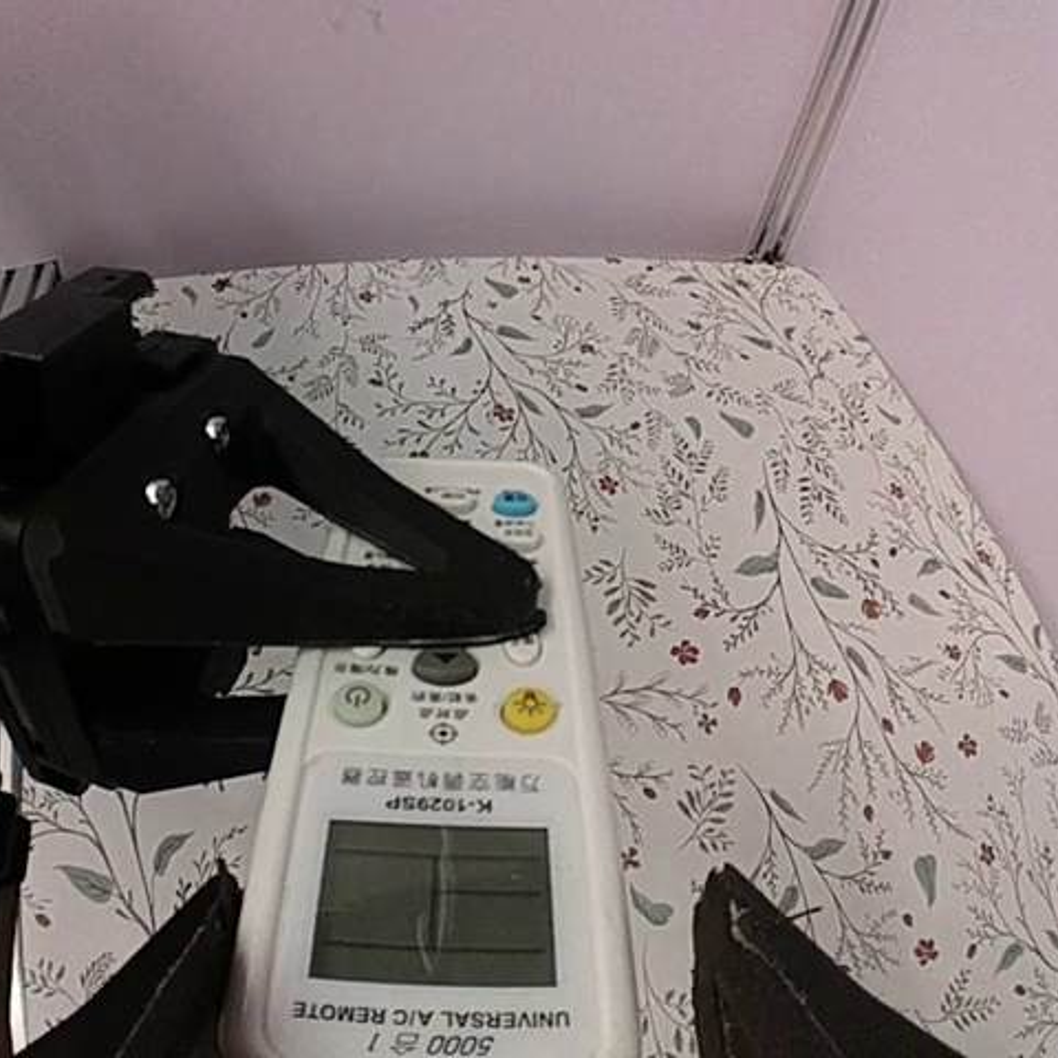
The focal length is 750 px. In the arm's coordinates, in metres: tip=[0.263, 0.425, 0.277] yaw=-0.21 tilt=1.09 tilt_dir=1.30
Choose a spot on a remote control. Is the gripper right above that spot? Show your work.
Remote control: at (437, 893)
Spot straight below the gripper: (471, 908)
Offset right in the picture ≈ -0.005 m
Offset up in the picture ≈ 0.000 m
Picture right, in the arm's axes = (cos(yaw), sin(yaw)) = (cos(-0.21), sin(-0.21)) = (0.978, -0.208)
Picture up, in the arm's axes = (-sin(yaw), cos(yaw)) = (0.208, 0.978)
Move = offset right * picture right + offset up * picture up = -0.005 * (0.978, -0.208) + 0.000 * (0.208, 0.978) = (-0.005, 0.001) m
Goal = tip + move = (0.263, 0.425) + (-0.005, 0.001) = (0.258, 0.426) m
Distance to move = sqrt((-0.005)^2 + 0.001^2) = 0.005 m
Lined up (within 0.02 m)? 0.005 < 0.02, so yes
